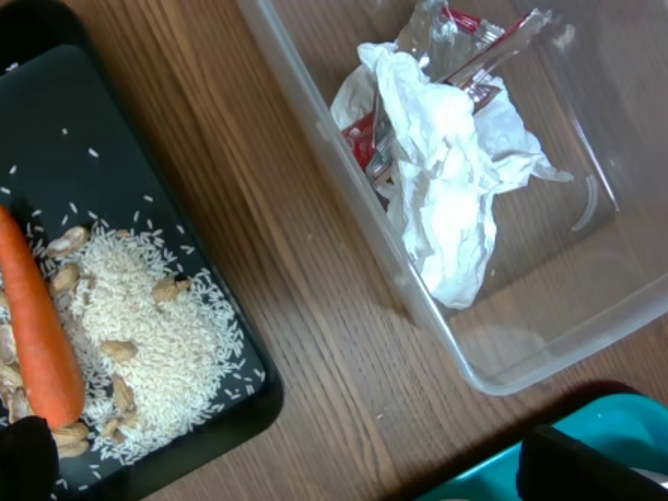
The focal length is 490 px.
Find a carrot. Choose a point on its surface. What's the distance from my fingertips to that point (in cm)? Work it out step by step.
Where the fingertips would meet: at (284, 445), depth ~ 9.5 cm
Carrot: at (51, 373), depth ~ 28.0 cm
Forward = object depth - fingertip depth = 28.0 - 9.5 = 18.5 cm
Right of the fingertips ~ -13.6 cm
Down from the fingertips ~ 2.5 cm
Straight-line distance = sqrt(forward**2 + right**2 + down**2) = sqrt(18.5**2 + (-13.6)**2 + 2.5**2) = 23.1 cm
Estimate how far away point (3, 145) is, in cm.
29.4
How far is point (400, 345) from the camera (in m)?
0.322
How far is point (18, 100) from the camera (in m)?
0.293
